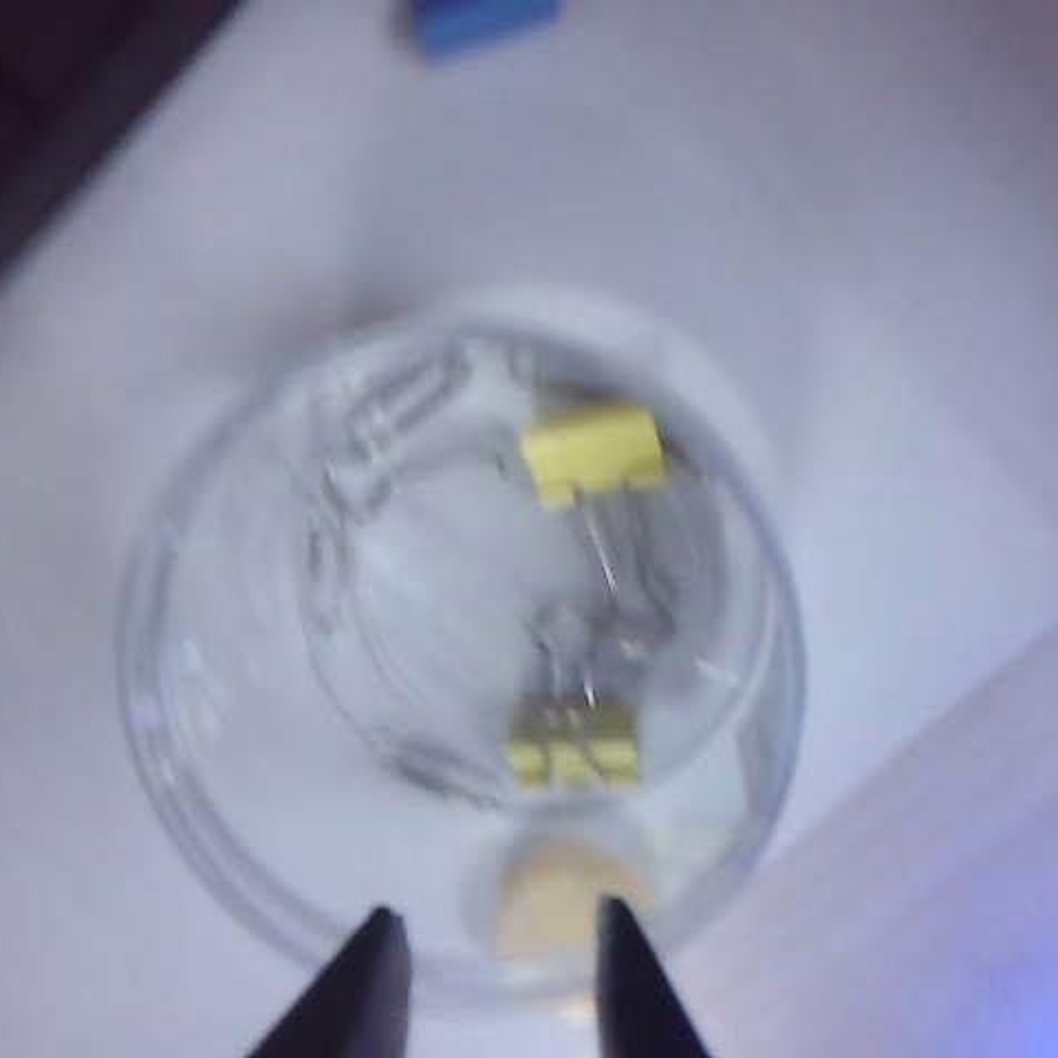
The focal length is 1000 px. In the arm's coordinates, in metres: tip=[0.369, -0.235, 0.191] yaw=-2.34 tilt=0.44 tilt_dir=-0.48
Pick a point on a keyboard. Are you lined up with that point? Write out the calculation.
Keyboard: pixel (3, 93)
Going straight down, the gripper lands at: (627, 673)
Offset right in the picture ≈ -0.109 m
Offset up in the picture ≈ 0.104 m
Picture right, in the arm's axes = (cos(yaw), sin(yaw)) = (cos(-2.34), sin(-2.34)) = (-0.696, -0.718)
Picture up, in the arm's axes = (-sin(yaw), cos(yaw)) = (0.718, -0.696)
Move = offset right × picture right + offset up × picture up = -0.109 × (-0.696, -0.718) + 0.104 × (0.718, -0.696) = (0.151, 0.006) m
New position = tip + move = (0.369, -0.235) + (0.151, 0.006) = (0.520, -0.229) m
Distance to move = √(0.151² + 0.006²) = 0.151 m
Lined up (within 0.02 m)? 0.151 ≥ 0.02, so no
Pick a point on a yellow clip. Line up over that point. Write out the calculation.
Yellow clip: pixel (600, 446)
Going straight down, the gripper lands at: (627, 673)
Offset right in the picture ≈ -0.006 m
Offset up in the picture ≈ 0.046 m
Picture right, in the arm's axes = (cos(yaw), sin(yaw)) = (cos(-2.34), sin(-2.34)) = (-0.696, -0.718)
Picture up, in the arm's axes = (-sin(yaw), cos(yaw)) = (0.718, -0.696)
Move = offset right × picture right + offset up × picture up = -0.006 × (-0.696, -0.718) + 0.046 × (0.718, -0.696) = (0.037, -0.028) m
New position = tip + move = (0.369, -0.235) + (0.037, -0.028) = (0.406, -0.263) m
Distance to move = √(0.037² + (-0.028)²) = 0.046 m
Lined up before the move (within 0.02 m)? 0.046 ≥ 0.02, so no
